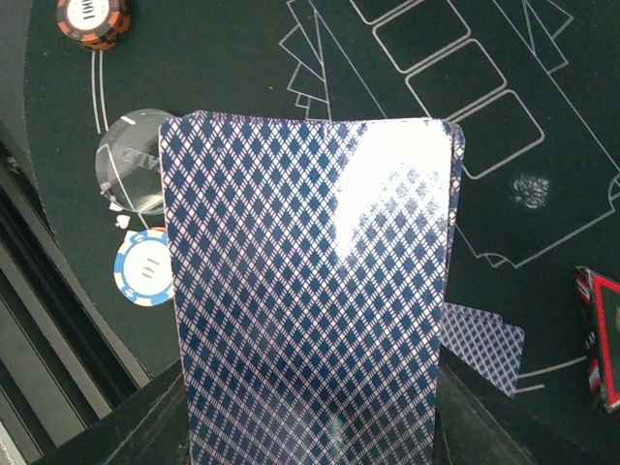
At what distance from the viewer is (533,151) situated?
19.9 cm

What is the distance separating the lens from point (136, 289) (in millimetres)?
197

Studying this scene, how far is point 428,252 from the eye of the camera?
7.5 cm

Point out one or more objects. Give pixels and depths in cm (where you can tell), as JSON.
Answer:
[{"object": "clear round disc", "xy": [139, 175]}, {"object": "blue-white chip", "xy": [143, 266], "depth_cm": 19.8}]

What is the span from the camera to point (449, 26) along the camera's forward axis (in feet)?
0.69

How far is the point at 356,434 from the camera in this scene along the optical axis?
8.0 centimetres

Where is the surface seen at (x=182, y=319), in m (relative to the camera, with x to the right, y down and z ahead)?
(-0.024, 0.017, 0.075)

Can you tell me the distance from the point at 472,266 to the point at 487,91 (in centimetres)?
9.6

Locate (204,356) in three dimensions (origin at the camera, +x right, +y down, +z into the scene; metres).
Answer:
(-0.020, 0.025, 0.076)

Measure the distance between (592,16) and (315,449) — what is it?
10.06 inches

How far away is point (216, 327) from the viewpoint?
76 millimetres

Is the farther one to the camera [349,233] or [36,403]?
[36,403]

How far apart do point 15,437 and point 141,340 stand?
93 millimetres

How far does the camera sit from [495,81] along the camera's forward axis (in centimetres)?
20.5

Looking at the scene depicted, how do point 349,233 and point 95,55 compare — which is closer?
point 349,233

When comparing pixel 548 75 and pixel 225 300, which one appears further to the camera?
pixel 548 75

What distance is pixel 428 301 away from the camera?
0.08m

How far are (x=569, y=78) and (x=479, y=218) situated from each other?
0.297 feet
